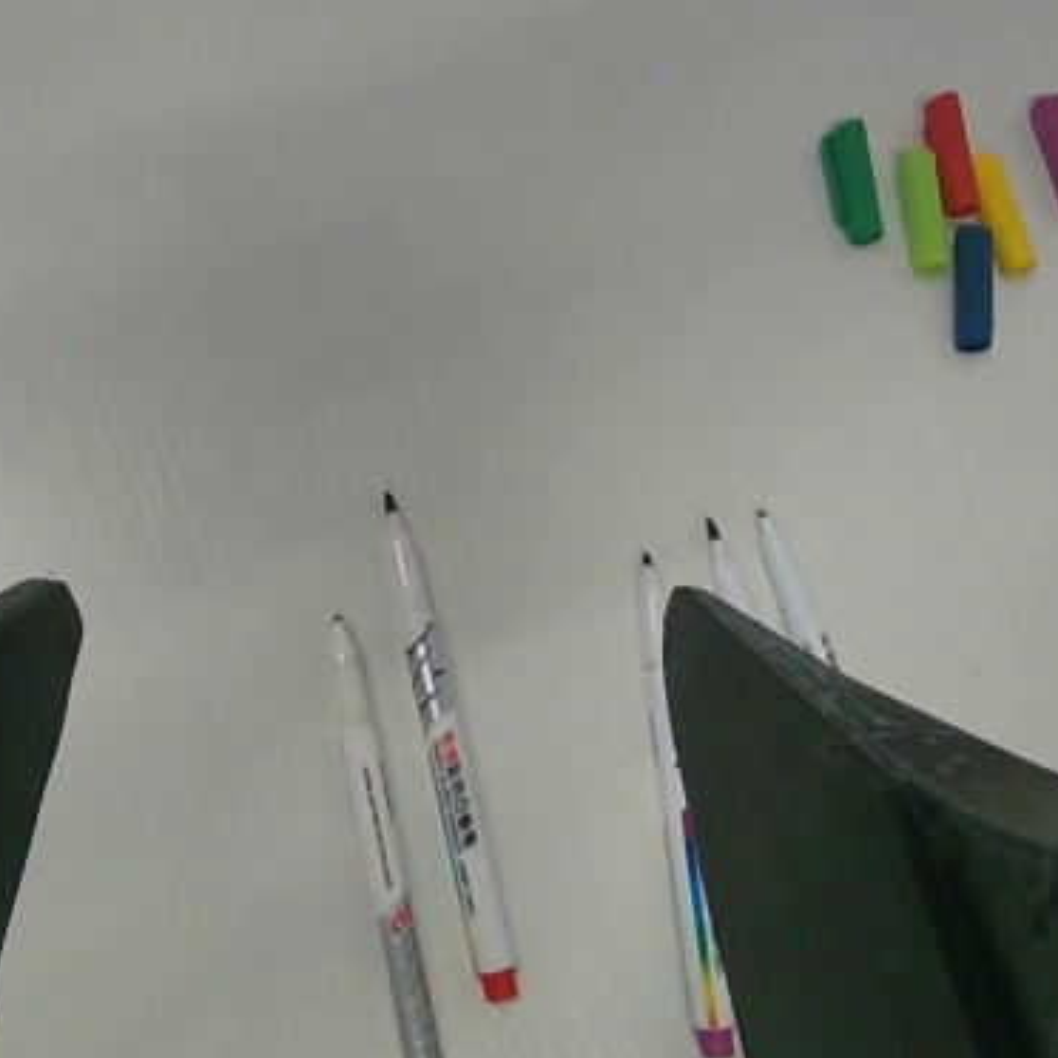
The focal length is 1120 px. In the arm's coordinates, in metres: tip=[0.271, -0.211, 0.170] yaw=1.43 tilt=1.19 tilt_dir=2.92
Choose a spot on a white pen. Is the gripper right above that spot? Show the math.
White pen: pixel (428, 658)
Where the gripper would land: (311, 729)
Error right in the picture ≈ 0.030 m
Error up in the picture ≈ 0.018 m
Picture right, in the arm's axes = (cos(yaw), sin(yaw)) = (cos(1.43), sin(1.43)) = (0.140, 0.990)
Picture up, in the arm's axes = (-sin(yaw), cos(yaw)) = (-0.990, 0.140)
Move = error right × picture right + error up × picture up = 0.030 × (0.140, 0.990) + 0.018 × (-0.990, 0.140) = (-0.014, 0.032) m
New position = tip + move = (0.271, -0.211) + (-0.014, 0.032) = (0.257, -0.179) m
Length of the move = √((-0.014)² + 0.032²) = 0.035 m
Lined up (within 0.02 m)? 0.035 ≥ 0.02, so no
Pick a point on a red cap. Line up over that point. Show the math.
Red cap: pixel (499, 985)
Where the gripper would land: (311, 729)
Error right in the picture ≈ 0.048 m
Error up in the picture ≈ -0.063 m
Picture right, in the arm's axes = (cos(yaw), sin(yaw)) = (cos(1.43), sin(1.43)) = (0.140, 0.990)
Picture up, in the arm's axes = (-sin(yaw), cos(yaw)) = (-0.990, 0.140)
Move = error right × picture right + error up × picture up = 0.048 × (0.140, 0.990) + (-0.063) × (-0.990, 0.140) = (0.069, 0.039) m
New position = tip + move = (0.271, -0.211) + (0.069, 0.039) = (0.340, -0.172) m
Length of the move = √(0.069² + 0.039²) = 0.079 m
Lined up already (within 0.02 m)? 0.079 ≥ 0.02, so no
